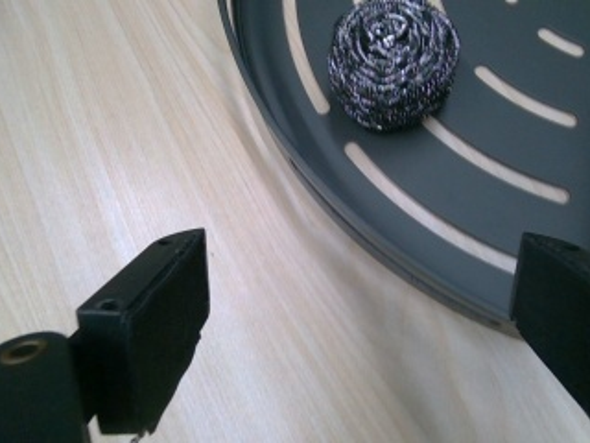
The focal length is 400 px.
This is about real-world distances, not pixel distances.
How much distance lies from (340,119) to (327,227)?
0.189 feet

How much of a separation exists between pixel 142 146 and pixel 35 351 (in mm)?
171

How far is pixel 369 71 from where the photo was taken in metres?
0.17

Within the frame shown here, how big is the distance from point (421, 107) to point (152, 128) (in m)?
0.14

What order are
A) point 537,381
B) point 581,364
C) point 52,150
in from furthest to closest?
point 52,150 → point 537,381 → point 581,364

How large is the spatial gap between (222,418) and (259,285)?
0.06m

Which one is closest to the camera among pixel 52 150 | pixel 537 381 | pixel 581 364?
pixel 581 364

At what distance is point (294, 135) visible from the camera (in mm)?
204

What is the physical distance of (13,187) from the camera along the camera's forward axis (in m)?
0.23

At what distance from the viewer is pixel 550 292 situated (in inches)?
3.11

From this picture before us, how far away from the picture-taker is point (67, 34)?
24.6 cm

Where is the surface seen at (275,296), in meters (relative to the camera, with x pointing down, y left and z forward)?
(0.035, 0.009, 0.189)

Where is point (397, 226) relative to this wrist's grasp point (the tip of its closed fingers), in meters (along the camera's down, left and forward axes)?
(-0.006, -0.032, 0.074)

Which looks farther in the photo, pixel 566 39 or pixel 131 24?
pixel 131 24

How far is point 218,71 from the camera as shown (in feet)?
0.73

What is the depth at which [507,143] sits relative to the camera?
18.9cm

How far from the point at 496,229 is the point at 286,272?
3.93 inches

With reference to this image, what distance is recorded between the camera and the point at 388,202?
0.19 m

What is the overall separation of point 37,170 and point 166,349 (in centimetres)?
19.5

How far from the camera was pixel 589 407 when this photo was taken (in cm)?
6.9

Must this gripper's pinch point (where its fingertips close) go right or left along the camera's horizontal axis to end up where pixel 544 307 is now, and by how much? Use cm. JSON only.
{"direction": "right", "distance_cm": 3.7}

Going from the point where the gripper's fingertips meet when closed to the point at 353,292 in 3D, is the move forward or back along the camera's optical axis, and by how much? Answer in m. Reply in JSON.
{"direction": "forward", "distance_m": 0.072}

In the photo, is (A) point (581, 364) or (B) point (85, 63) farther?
(B) point (85, 63)

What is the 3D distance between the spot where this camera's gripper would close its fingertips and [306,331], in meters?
0.08

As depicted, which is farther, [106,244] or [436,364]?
[106,244]

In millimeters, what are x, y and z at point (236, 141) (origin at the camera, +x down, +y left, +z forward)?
(-42, 30, 212)

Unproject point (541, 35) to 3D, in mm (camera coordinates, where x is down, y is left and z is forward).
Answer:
(-97, -129, 200)
